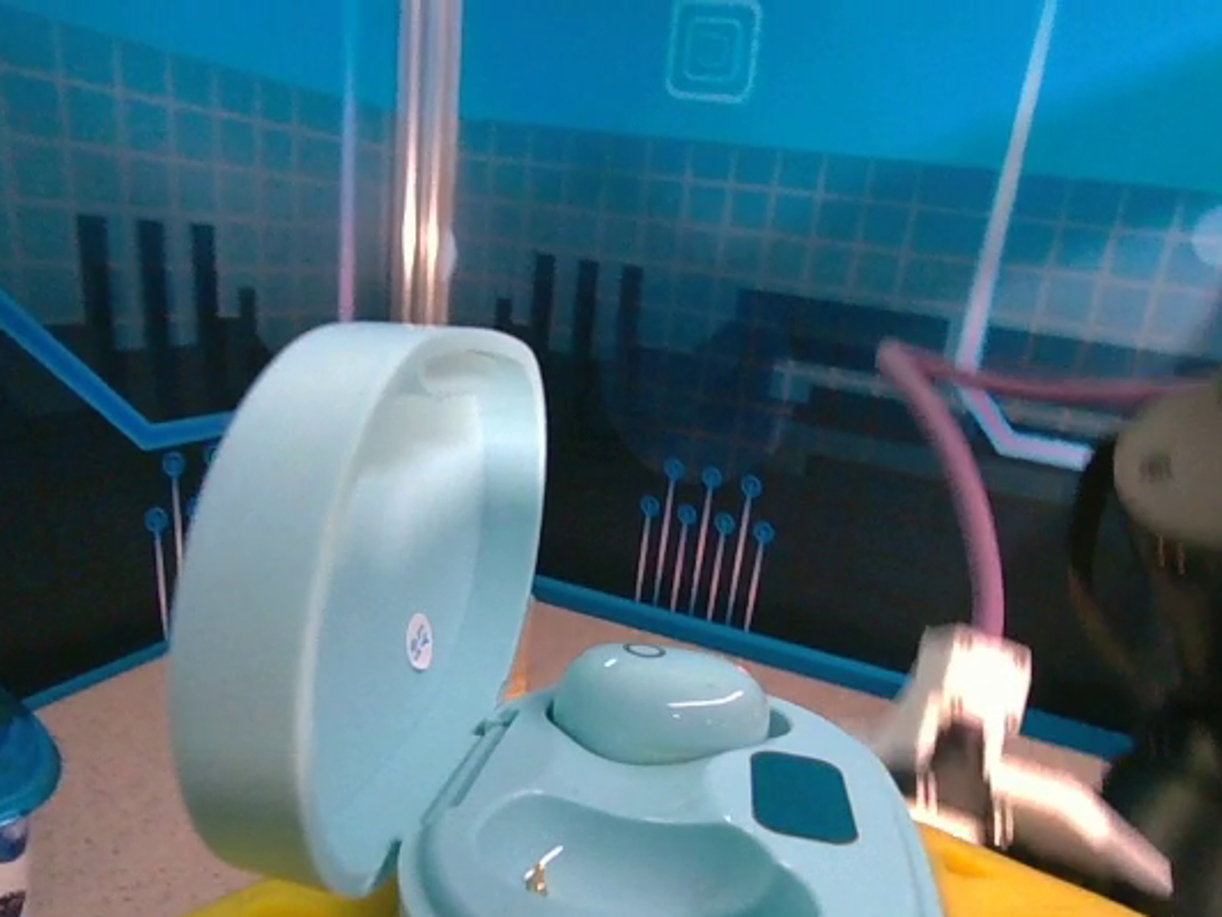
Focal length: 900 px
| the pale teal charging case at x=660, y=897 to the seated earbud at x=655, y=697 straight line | 1.8cm. |
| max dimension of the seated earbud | 2.0cm. |
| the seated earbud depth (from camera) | 7.9cm. |
